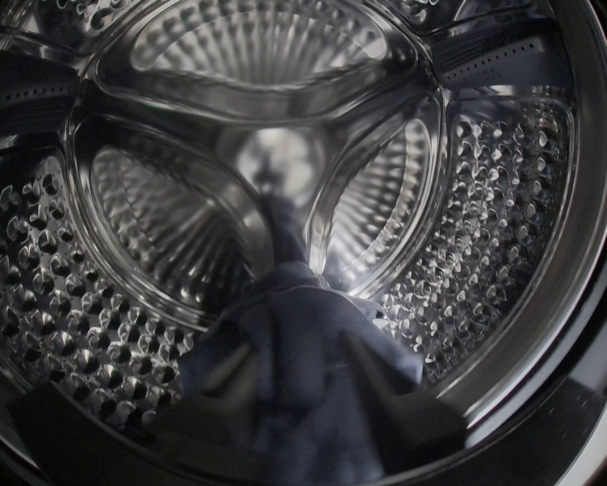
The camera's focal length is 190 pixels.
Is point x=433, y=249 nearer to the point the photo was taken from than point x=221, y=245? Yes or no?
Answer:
No
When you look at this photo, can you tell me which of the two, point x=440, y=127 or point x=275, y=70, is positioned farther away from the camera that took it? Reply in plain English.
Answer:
It would be point x=440, y=127.
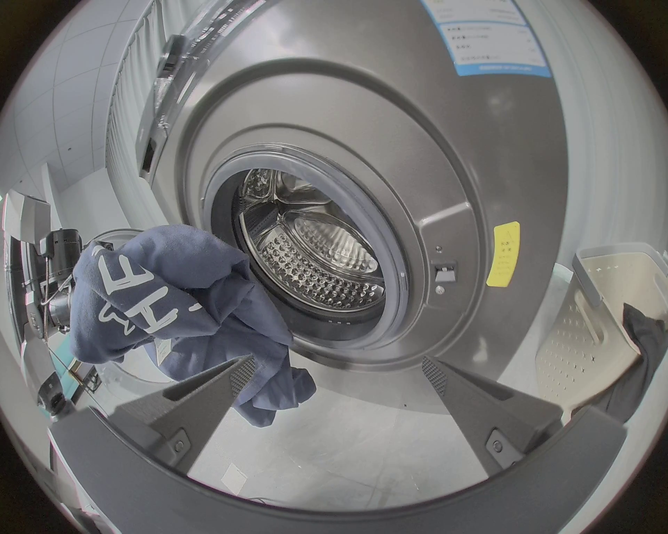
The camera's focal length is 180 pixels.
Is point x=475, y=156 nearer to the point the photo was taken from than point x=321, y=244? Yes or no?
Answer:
Yes
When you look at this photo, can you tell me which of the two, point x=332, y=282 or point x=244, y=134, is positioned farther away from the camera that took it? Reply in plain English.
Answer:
It would be point x=332, y=282.
